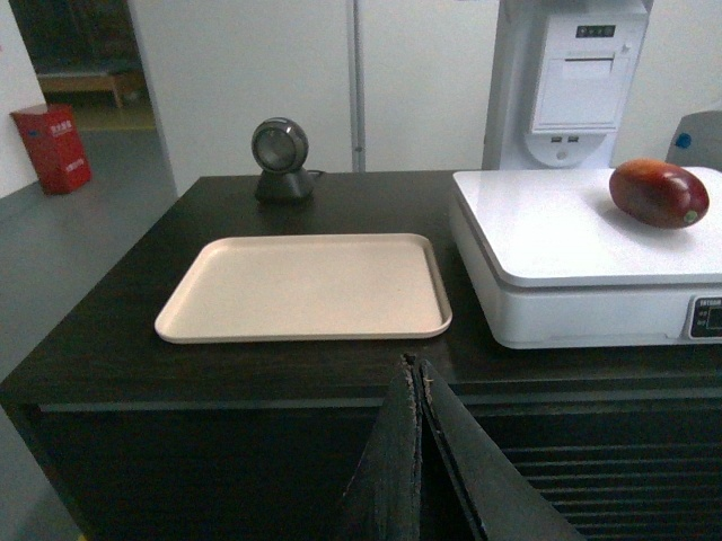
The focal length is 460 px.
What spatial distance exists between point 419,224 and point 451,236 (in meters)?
0.058

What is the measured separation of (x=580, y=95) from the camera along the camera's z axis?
59.5 centimetres

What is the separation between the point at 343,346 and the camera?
1.441 ft

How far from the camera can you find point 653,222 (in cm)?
43.0

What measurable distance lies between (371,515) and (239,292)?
48.8 cm

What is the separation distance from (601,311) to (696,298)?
0.078 m

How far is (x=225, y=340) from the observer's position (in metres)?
0.441

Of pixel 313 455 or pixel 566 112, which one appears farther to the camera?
pixel 566 112

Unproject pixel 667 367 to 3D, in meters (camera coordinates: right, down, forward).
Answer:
(0.259, 0.077, 0.396)

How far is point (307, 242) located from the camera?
2.052ft

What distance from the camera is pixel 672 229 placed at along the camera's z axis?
1.445 ft

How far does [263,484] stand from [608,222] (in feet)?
1.418

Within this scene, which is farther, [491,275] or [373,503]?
[491,275]

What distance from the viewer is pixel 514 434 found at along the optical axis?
0.412m

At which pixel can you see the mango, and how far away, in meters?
(660, 192), 0.416 meters

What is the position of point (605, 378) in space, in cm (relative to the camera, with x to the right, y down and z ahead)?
(20.1, 8.4, 38.9)

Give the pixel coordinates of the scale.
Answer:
(564, 241)

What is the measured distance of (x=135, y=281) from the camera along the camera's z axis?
557 millimetres

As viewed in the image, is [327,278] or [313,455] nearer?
[313,455]
